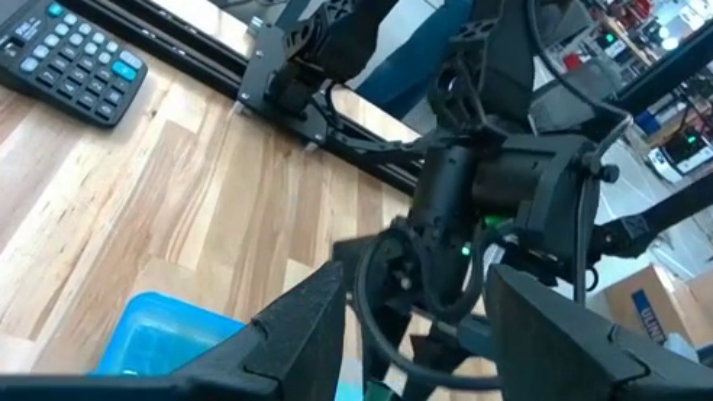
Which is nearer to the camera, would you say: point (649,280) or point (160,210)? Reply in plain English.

In the comparison between point (649,280) and point (160,210), the closer to the camera is point (160,210).

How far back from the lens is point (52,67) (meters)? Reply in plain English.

From the lens, point (52,67) is about 0.445 metres away.

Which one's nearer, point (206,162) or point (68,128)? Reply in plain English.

Measured from the camera, the closer of point (206,162) and point (68,128) is point (68,128).

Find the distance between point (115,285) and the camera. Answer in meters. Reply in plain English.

Point (115,285) is at a depth of 0.384 metres.

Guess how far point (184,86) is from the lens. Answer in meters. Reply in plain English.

The estimated depth of point (184,86) from the camera is 0.576 metres.

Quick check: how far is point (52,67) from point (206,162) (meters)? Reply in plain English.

Taking depth into account, point (52,67) and point (206,162) are 0.161 metres apart.

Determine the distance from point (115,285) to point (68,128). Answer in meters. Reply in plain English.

Straight-line distance, point (115,285) to point (68,128): 0.165 metres.

